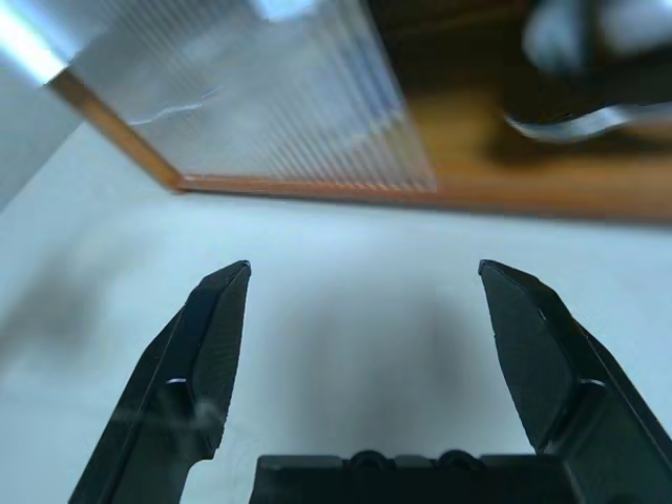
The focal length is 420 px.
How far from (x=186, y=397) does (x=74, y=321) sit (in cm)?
29.0

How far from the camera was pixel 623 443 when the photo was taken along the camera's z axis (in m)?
0.063

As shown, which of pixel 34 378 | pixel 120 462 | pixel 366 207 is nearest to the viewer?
pixel 120 462

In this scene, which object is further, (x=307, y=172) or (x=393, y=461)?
(x=307, y=172)

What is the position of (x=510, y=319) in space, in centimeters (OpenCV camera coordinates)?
(4.1, 1.6, 9.3)

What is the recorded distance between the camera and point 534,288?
8.7 centimetres

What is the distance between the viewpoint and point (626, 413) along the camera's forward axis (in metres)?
0.062

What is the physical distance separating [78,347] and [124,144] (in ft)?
0.475

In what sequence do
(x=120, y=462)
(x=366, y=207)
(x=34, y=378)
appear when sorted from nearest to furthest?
1. (x=120, y=462)
2. (x=366, y=207)
3. (x=34, y=378)

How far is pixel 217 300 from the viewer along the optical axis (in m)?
0.083

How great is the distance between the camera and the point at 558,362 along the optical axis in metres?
0.072

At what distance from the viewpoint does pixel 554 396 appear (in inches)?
2.85

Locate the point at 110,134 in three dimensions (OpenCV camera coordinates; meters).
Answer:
(-0.148, -0.078, 0.276)

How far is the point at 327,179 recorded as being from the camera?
0.773ft

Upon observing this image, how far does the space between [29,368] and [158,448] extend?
307 mm

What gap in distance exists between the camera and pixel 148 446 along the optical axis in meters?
0.063

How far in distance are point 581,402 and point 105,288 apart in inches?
12.60

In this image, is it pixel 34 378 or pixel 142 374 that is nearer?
pixel 142 374

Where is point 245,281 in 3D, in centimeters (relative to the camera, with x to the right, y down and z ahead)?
(-2.2, 0.8, 10.6)

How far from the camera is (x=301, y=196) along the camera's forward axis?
0.257 m

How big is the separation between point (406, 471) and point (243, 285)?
2.30 inches

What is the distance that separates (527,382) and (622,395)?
0.80 inches

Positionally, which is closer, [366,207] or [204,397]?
[204,397]
